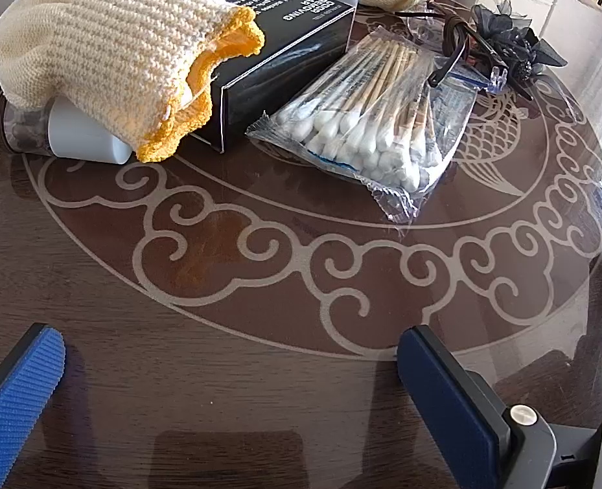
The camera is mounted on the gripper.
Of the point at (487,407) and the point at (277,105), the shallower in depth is the point at (487,407).
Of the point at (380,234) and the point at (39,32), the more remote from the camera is the point at (380,234).
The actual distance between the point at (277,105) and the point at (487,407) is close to 135 mm.
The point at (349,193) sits 150 mm from the camera.
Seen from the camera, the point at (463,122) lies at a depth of 158 mm.
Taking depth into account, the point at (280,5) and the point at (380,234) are 114 mm apart.
